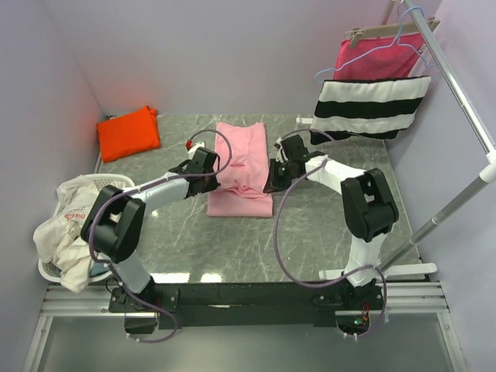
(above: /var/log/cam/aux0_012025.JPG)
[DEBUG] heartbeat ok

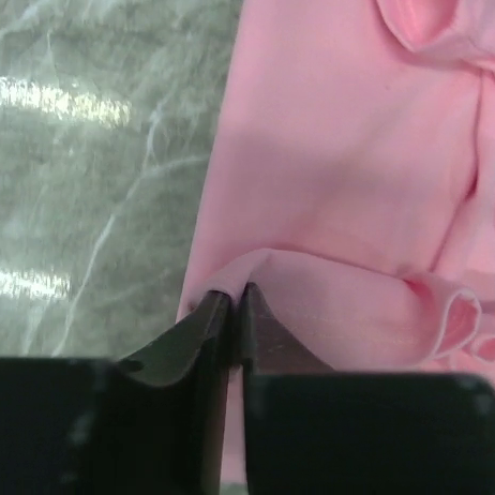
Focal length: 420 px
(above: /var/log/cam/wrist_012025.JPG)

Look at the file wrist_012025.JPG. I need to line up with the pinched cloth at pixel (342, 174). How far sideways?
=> right 4.4 centimeters
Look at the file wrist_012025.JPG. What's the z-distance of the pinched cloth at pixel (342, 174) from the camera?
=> around 18.8 centimeters
